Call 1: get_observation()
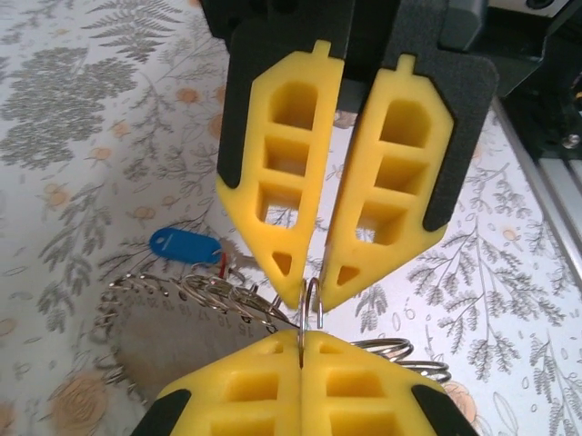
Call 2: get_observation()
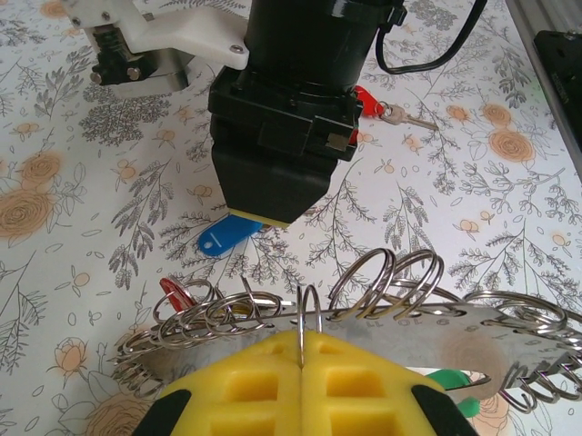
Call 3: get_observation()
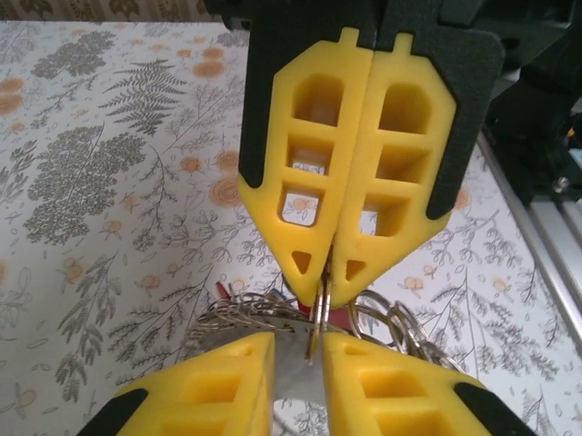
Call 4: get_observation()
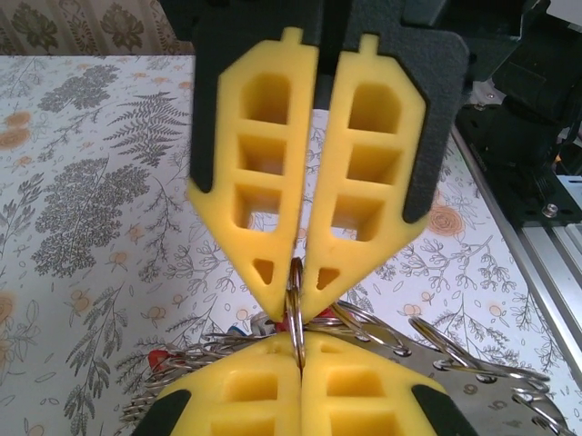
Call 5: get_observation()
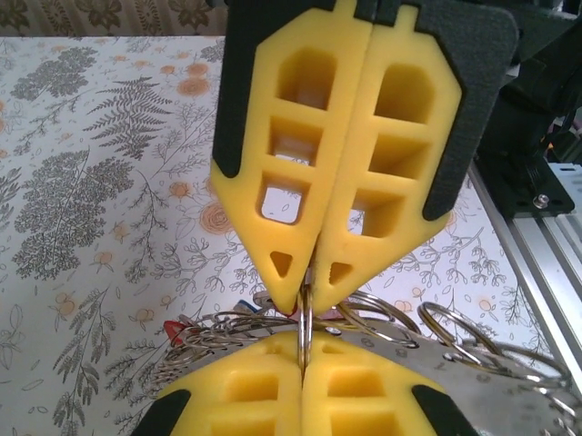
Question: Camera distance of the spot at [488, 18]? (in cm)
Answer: ~6.4 centimetres

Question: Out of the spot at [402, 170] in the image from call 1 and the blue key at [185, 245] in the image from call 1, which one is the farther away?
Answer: the blue key at [185, 245] in the image from call 1

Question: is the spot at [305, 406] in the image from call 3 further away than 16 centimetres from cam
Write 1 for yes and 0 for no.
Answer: 1

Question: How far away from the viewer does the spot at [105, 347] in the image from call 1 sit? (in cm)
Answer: ~19.8 centimetres

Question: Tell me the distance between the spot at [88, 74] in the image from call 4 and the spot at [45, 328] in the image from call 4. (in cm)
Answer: ~40.5 centimetres

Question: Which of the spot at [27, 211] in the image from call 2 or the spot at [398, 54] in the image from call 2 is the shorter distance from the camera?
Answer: the spot at [27, 211] in the image from call 2

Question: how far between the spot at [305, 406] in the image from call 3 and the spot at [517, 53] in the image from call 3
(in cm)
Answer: ~21.2 centimetres

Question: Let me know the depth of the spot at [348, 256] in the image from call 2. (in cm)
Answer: ~24.7 centimetres

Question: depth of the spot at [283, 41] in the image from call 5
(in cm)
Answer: ~6.6 centimetres

